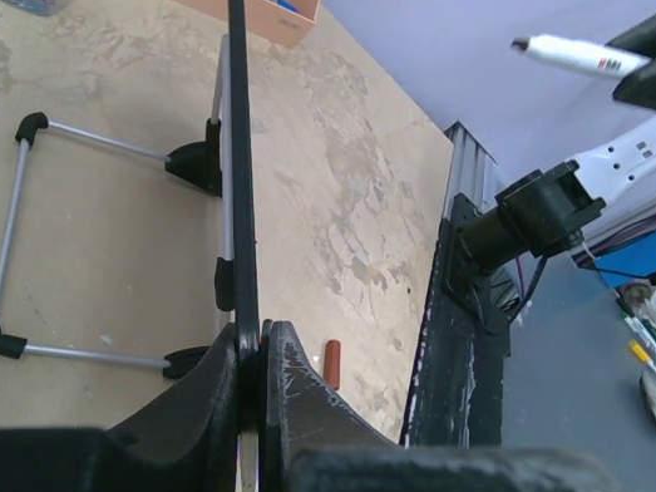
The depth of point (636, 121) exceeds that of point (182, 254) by 441 millimeters.
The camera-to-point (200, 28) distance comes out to 524 millimeters.
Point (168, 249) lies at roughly 366 millimeters from the camera.
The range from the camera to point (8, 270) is 283 millimeters.
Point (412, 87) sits 863 millimeters from the camera.
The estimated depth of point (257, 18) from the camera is 573 millimeters.
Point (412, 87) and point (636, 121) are 329 millimeters apart.
